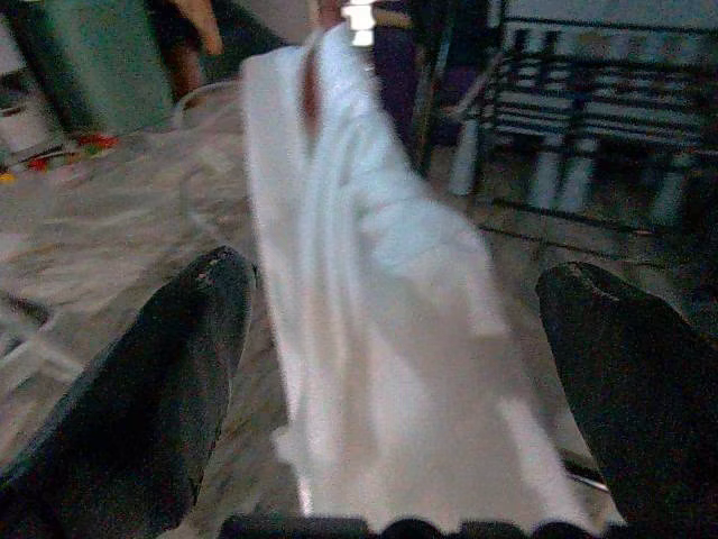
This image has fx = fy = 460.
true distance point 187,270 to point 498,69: 870 millimetres
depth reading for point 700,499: 62 millimetres
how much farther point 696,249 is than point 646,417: 927 millimetres
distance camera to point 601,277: 90 millimetres
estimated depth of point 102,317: 992 millimetres
